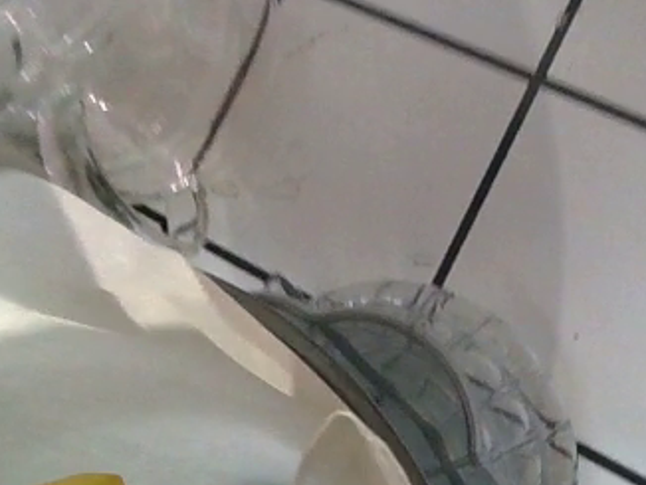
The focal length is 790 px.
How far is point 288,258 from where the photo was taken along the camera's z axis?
0.903ft

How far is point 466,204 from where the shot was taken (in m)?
0.256

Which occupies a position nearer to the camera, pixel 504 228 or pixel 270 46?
pixel 504 228

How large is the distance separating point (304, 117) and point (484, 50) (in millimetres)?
67

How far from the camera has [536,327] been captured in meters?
0.245

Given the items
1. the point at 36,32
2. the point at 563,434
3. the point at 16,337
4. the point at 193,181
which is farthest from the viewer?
the point at 193,181

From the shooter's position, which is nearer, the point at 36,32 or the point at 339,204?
the point at 36,32

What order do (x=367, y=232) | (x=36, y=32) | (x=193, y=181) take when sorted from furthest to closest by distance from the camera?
1. (x=193, y=181)
2. (x=367, y=232)
3. (x=36, y=32)

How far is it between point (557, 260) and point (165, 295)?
7.38 inches

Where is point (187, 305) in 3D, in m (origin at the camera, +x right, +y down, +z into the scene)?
(-0.014, 0.006, 0.081)

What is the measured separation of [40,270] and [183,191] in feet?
0.684

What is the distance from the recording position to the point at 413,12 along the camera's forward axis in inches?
10.50

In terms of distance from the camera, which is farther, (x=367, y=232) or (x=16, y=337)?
(x=367, y=232)

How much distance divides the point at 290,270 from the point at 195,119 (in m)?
0.067

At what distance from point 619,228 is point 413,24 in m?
0.098

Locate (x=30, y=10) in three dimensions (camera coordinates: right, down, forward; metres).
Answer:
(-0.072, -0.057, 0.197)

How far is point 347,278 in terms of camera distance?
0.878 feet

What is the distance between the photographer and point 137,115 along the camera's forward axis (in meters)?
0.299

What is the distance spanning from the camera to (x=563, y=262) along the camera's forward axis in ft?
0.800

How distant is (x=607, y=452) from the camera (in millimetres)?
235

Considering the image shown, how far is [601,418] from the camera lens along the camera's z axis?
23.6 centimetres

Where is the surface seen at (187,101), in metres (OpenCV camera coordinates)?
(-0.050, -0.052, 0.292)
